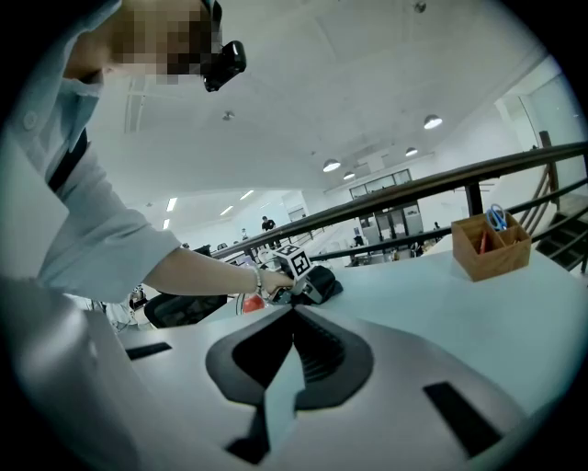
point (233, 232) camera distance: 6.51 m
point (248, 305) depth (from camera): 0.44 m
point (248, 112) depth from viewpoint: 2.34 m
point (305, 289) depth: 0.38 m
